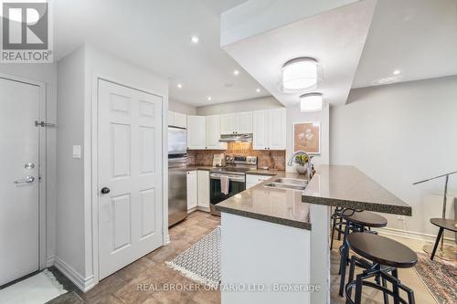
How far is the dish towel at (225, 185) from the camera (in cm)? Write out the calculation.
Opposite edges: (224, 175), (224, 194)
Physical size ≈ 38.3 cm
Apparent size = 194 − 175 = 19 px
Focal length ≈ 180 px
Distance from the camera = focal length × physical size ÷ apparent size = 180 × 38.3 ÷ 19 = 362.8 cm
